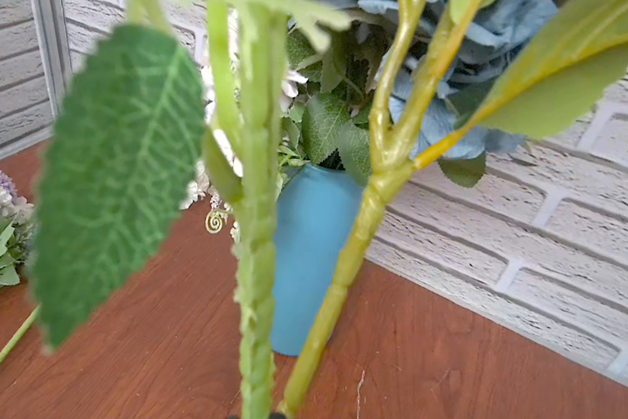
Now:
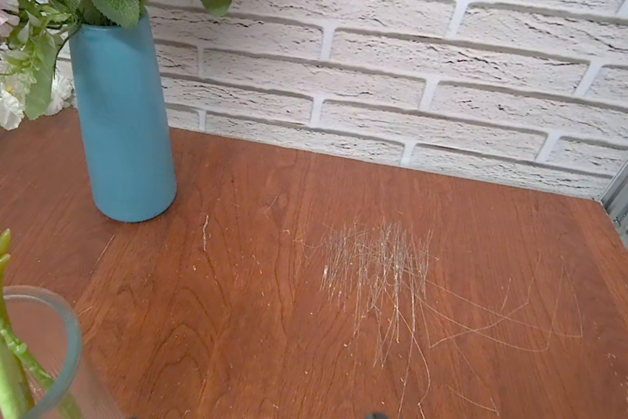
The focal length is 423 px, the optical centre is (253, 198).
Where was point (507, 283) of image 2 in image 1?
out of view
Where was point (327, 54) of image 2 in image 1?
[543, 221]
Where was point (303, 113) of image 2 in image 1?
[490, 272]
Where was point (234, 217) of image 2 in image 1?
[395, 384]
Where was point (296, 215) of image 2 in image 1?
[470, 406]
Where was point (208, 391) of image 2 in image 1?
out of view
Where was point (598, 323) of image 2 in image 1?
out of view
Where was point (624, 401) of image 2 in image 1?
out of view
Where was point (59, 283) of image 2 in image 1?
[199, 405]
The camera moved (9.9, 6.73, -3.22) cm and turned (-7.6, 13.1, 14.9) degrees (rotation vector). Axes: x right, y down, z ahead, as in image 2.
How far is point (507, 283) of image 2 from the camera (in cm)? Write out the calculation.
Match in image 1: out of view, so can't triangulate
Depth ~ 45.8 cm
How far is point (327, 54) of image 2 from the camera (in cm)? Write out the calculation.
Match in image 1: (543, 221)
Lens distortion: small, but non-square pixels can throw off triangulation
Depth ~ 55.6 cm
